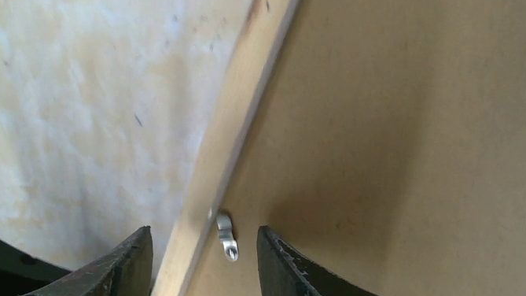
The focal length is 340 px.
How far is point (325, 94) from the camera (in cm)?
12.7
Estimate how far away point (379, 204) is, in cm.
12.6
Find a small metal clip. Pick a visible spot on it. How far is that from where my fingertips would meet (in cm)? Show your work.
Where the fingertips would meet: at (205, 233), depth ≈ 14.9 cm
Small metal clip: at (224, 223), depth ≈ 16.2 cm
Ahead = object depth - fingertip depth = 16.2 - 14.9 = 1.3 cm
Right of the fingertips ≈ 0.9 cm
Down from the fingertips ≈ -0.3 cm
Straight-line distance = √(ahead² + right² + down²) = √(1.3² + 0.9² + (-0.3)²) = 1.6 cm
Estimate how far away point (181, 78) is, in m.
0.168
